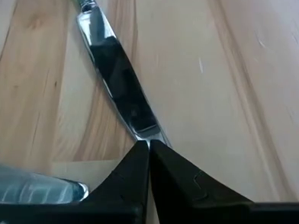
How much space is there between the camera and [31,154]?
0.345ft

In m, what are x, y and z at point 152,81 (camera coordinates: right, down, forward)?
(0.001, -0.015, 0.125)

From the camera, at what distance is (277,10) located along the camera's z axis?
14.5 cm

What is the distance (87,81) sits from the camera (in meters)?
0.123

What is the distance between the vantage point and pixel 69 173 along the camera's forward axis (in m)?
0.104

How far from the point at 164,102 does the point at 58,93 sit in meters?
0.051

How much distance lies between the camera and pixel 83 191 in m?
0.100

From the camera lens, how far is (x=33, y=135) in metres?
0.109

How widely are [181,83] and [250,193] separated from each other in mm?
57

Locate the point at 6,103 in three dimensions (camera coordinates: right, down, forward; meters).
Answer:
(-0.068, -0.004, 0.113)

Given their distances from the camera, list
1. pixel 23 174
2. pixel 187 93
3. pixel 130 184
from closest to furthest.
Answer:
pixel 130 184
pixel 23 174
pixel 187 93

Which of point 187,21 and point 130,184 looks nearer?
point 130,184

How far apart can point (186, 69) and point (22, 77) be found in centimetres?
8.2

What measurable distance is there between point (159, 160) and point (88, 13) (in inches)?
3.65

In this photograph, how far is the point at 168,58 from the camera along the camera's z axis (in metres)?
0.131

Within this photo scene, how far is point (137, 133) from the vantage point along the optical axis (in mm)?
112

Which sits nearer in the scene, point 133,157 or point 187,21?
point 133,157
